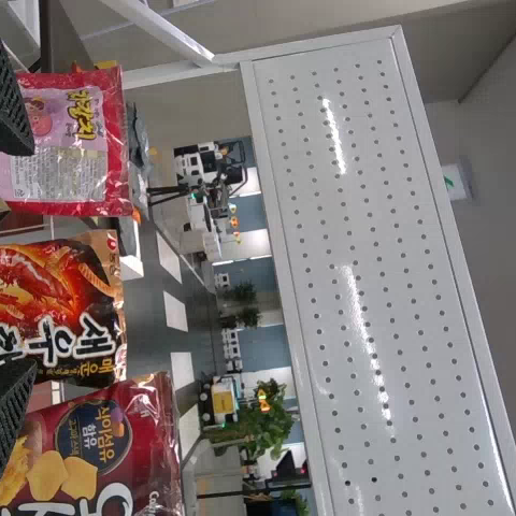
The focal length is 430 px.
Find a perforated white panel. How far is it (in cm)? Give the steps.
Pixel: (369, 270)
Endpoints: (282, 306), (467, 265)
Size in pixels = sqrt((467 - 282)^2 + (306 - 265)^2) = 189 px
Real size ≈ 19.0 cm
Distance = focal length * real size / size in pixels = 430 * 19.0 / 189 = 43.2 cm
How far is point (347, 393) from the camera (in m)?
0.400
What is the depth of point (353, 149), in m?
0.457
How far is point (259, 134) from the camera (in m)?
0.469
